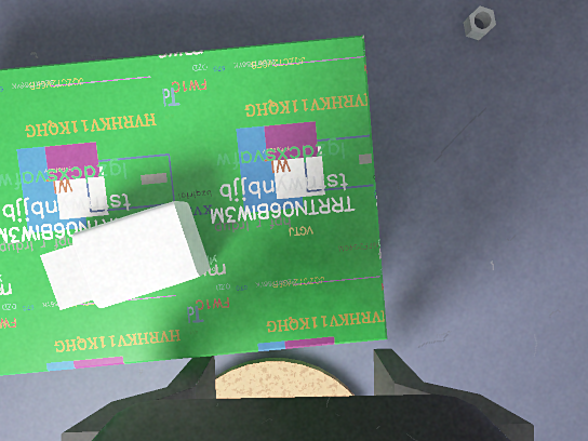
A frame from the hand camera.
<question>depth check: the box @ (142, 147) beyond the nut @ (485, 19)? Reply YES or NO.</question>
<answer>NO.</answer>
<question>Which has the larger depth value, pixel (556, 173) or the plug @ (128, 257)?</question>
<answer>pixel (556, 173)</answer>
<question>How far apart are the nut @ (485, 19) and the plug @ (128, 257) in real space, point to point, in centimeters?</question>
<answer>15.9</answer>
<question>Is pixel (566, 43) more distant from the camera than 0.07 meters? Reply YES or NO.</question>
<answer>YES.</answer>
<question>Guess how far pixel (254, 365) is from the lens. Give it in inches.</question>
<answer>5.8</answer>
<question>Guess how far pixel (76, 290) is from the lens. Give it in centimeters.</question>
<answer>9.5</answer>
